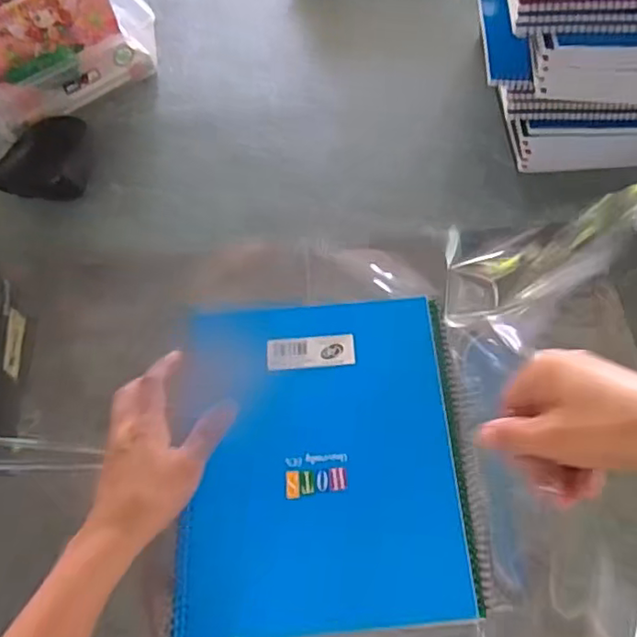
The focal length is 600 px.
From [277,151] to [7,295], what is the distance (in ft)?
1.053

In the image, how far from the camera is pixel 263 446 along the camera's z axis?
1.486 feet

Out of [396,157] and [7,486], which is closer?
[7,486]

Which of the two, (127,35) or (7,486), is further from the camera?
(127,35)

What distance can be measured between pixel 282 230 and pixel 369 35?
335mm

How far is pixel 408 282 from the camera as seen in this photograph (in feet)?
1.954

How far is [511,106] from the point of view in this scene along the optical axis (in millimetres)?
598

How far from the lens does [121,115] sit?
28.53 inches

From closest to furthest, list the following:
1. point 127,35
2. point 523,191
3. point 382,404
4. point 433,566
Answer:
point 433,566 < point 382,404 < point 523,191 < point 127,35

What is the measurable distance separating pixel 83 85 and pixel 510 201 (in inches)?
20.08

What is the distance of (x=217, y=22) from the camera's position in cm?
83.4

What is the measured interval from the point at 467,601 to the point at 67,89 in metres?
0.679

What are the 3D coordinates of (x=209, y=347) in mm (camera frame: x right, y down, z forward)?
(-84, 23, 484)

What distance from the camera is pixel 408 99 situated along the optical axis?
0.717m

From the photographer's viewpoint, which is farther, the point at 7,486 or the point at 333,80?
the point at 333,80

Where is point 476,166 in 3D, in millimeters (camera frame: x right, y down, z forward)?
(182, -173, 665)

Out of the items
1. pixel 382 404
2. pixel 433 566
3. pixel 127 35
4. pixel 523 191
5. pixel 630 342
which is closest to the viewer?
pixel 433 566

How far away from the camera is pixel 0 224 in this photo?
0.670 metres

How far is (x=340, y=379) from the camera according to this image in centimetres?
48.3

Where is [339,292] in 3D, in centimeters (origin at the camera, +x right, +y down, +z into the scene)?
(2.2, -2.6, 59.2)

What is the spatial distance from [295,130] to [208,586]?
19.46 inches

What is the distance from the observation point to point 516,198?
25.12 inches

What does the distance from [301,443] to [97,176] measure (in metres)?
0.402
